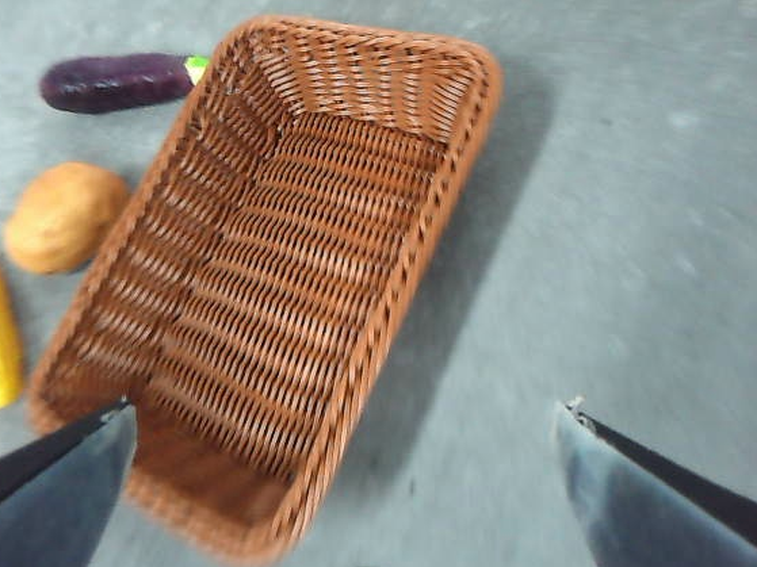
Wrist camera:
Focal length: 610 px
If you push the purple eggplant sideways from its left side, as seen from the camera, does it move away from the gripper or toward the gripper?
Toward the gripper
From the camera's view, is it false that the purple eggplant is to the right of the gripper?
Yes
